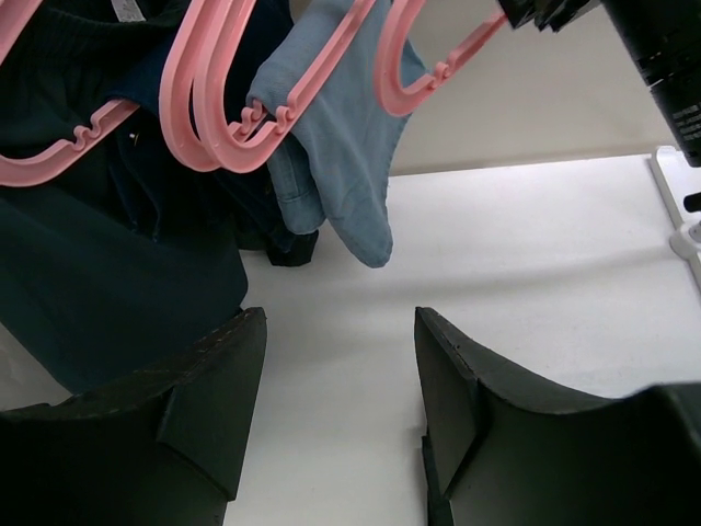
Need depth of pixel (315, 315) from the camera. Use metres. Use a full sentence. Measured from the camera, pixel (315, 315) is 0.602 metres away.
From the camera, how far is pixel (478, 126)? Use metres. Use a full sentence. Measured from the camera, pixel (478, 126) is 0.685 metres away.
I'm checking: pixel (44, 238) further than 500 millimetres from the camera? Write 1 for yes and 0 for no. 0
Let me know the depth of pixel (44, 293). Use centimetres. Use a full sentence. The distance between the lens and pixel (44, 293) is 28.0 centimetres.
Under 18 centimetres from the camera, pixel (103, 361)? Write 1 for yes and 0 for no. 0
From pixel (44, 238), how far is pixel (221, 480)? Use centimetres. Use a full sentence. Pixel (221, 480) lies at a distance from pixel (44, 238) of about 25.3 centimetres.
